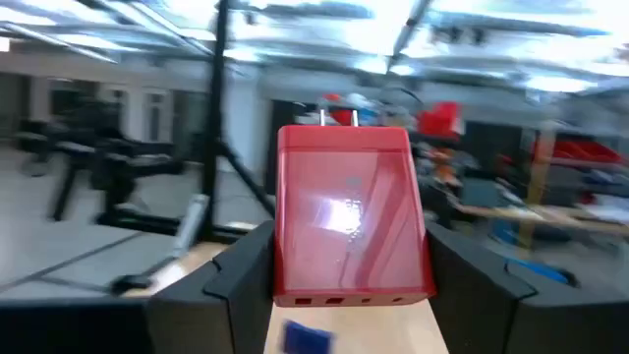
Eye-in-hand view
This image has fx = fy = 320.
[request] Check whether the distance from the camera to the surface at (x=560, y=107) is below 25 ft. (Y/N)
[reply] Y.
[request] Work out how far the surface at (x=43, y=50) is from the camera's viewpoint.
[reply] 13.1 ft.
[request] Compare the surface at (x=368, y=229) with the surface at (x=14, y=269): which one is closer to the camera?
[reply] The surface at (x=368, y=229).
